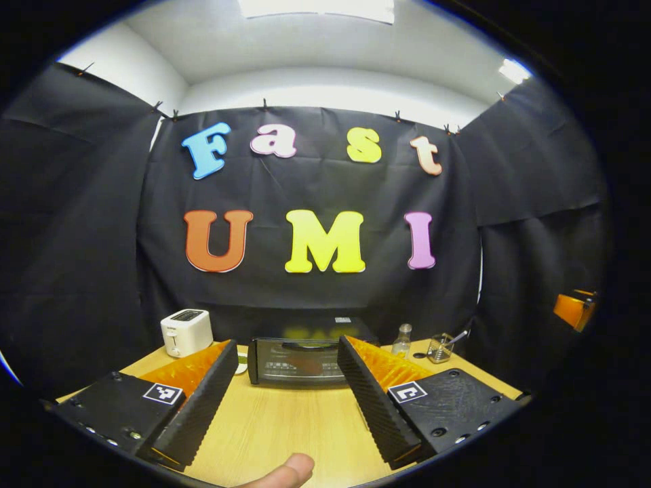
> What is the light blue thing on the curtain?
A letter F
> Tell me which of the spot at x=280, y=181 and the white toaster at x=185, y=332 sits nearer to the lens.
the white toaster at x=185, y=332
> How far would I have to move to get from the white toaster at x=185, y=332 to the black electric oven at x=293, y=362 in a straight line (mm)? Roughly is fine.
roughly 341 mm
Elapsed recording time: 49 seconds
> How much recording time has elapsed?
The elapsed recording time is 49 seconds.
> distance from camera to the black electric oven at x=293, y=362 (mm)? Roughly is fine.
roughly 455 mm
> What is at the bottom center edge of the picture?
It is the tip of a person's finger or thumb.
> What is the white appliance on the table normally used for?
Toasting bread
